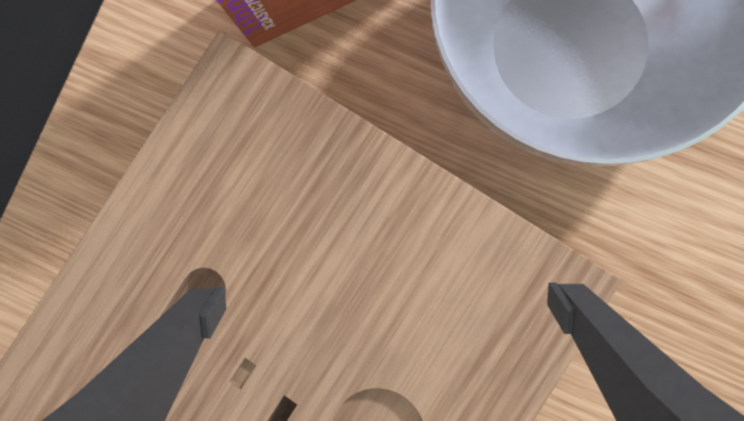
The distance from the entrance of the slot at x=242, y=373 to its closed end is 0.4 centimetres.
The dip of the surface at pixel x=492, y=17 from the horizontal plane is 43 degrees.
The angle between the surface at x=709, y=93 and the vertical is 25 degrees.
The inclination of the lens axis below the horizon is 83 degrees.
